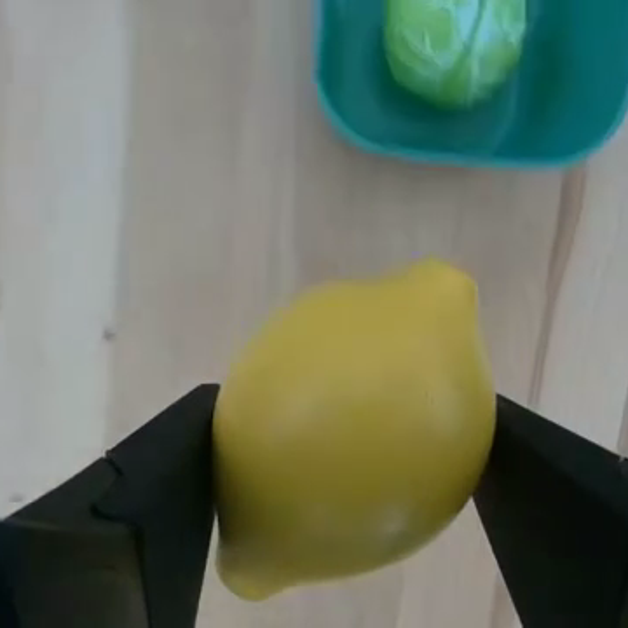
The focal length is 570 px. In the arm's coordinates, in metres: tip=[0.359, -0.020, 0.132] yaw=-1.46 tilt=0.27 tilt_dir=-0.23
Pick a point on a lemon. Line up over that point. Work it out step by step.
Lemon: at (356, 402)
Going straight down, the gripper lands at: (353, 418)
Gap right in the picture ≈ -0.006 m
Gap up in the picture ≈ 0.012 m
Picture right, in the arm's axes = (cos(yaw), sin(yaw)) = (cos(-1.46), sin(-1.46)) = (0.111, -0.994)
Picture up, in the arm's axes = (-sin(yaw), cos(yaw)) = (0.994, 0.111)
Move = gap right × picture right + gap up × picture up = -0.006 × (0.111, -0.994) + 0.012 × (0.994, 0.111) = (0.011, 0.007) m
Target = tip + move = (0.359, -0.020) + (0.011, 0.007) = (0.370, -0.013) m
Distance to move = √(0.011² + 0.007²) = 0.013 m
Lined up already (within 0.02 m)? 0.013 < 0.02, so yes
